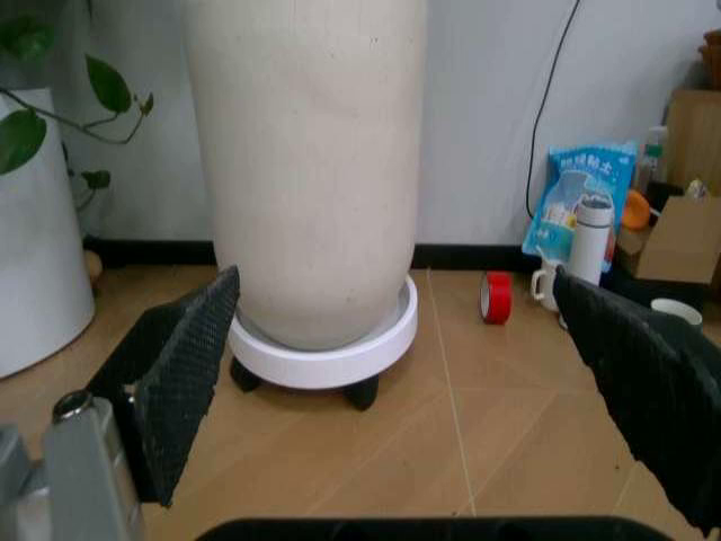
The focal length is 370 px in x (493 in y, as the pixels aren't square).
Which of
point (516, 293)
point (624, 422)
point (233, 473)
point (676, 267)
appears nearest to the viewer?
point (624, 422)

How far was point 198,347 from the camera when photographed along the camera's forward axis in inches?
3.61

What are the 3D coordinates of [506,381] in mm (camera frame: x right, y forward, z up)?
(292, 712, -161)

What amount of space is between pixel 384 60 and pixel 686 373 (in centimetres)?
48.0

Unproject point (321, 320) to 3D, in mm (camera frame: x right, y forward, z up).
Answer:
(-59, 581, -57)

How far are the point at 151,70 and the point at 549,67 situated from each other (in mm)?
1070

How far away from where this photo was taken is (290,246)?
53.3cm

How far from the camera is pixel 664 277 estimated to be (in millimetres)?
762

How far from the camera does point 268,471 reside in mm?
562

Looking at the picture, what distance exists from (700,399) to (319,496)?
52.6cm

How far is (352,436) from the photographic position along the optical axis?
0.61m

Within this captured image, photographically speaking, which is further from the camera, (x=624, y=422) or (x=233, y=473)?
(x=233, y=473)

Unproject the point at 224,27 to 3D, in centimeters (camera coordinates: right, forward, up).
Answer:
(-17.4, 46.8, 23.9)

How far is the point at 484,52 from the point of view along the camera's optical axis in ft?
3.04

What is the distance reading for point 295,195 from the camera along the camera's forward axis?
1.673ft

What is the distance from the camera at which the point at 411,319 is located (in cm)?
68.8

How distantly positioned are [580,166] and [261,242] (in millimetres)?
806

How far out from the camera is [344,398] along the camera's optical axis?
682 mm

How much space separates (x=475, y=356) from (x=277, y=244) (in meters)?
0.47

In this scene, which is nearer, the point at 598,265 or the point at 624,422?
the point at 624,422

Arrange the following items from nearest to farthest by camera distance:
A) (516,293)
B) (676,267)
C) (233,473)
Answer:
(233,473) < (676,267) < (516,293)

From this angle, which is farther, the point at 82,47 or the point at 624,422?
the point at 82,47

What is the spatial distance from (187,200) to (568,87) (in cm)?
109.7
